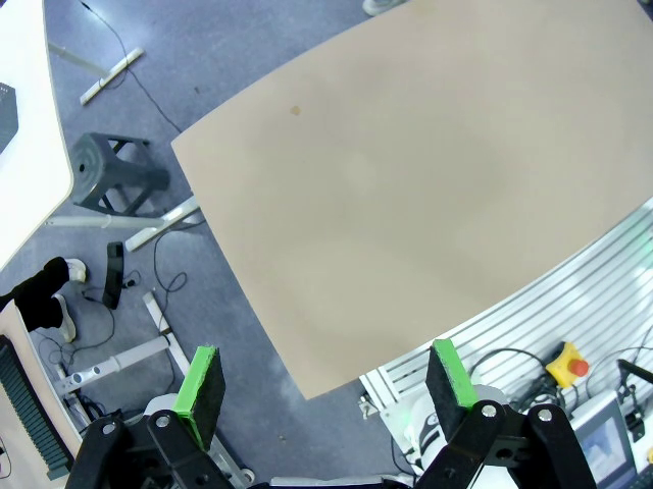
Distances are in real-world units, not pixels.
<question>What's the spatial distance between the point at (339, 114) and the point at (131, 153)? Tell me briefly.</question>
<answer>Roughly 1.47m.</answer>
<question>what depth is the point at (169, 386) at
Tell me briefly.</question>
<answer>Roughly 1.72m.</answer>
<question>Estimate the distance from the camera to the point at (245, 300). Answer in a sentence.</question>
<answer>I'd estimate 1.64m.</answer>
<question>Depth ordering question: the point at (339, 114) in front of the point at (147, 203) relative to the camera?</question>
<answer>Yes.</answer>
<question>I'd like the distance from the camera to the point at (131, 153). Tell me briefly.</question>
<answer>Approximately 1.68m.</answer>
<question>What depth does the camera see the point at (479, 50) at? Answer in a sentence.</question>
<answer>The point at (479, 50) sits about 0.61m away.</answer>
<question>Distance of the point at (37, 253) from the lens? Tell me briefly.</question>
<answer>Approximately 1.89m.</answer>
